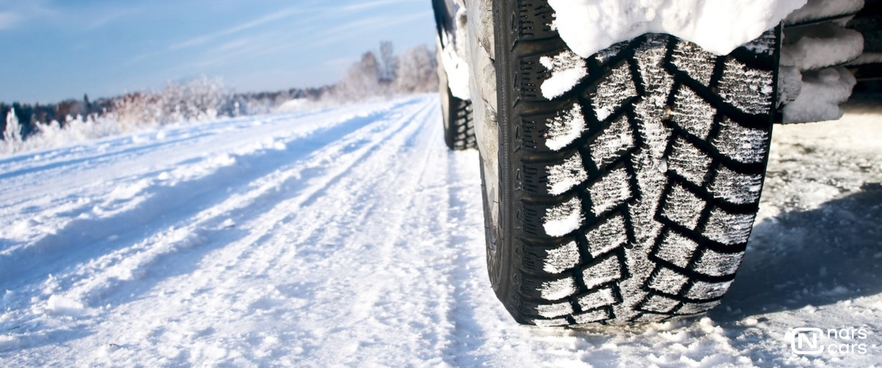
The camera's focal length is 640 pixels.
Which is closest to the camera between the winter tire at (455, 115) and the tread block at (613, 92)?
the tread block
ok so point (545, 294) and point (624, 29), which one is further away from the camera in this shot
point (545, 294)
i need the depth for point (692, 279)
58 cm
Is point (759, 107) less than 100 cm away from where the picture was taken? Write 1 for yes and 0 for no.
1
